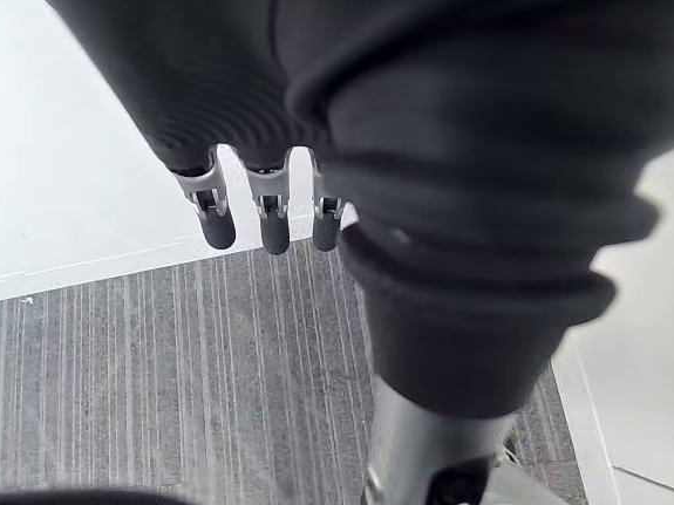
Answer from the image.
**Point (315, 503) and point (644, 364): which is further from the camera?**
point (315, 503)

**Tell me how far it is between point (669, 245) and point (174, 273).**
700 mm

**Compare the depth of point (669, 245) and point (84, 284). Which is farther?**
point (84, 284)

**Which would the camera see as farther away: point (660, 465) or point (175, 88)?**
point (660, 465)

